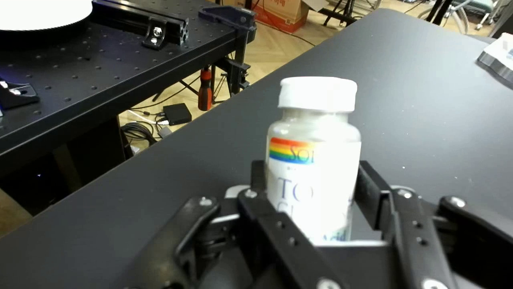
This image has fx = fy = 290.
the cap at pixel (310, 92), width Approx. 0.016 meters
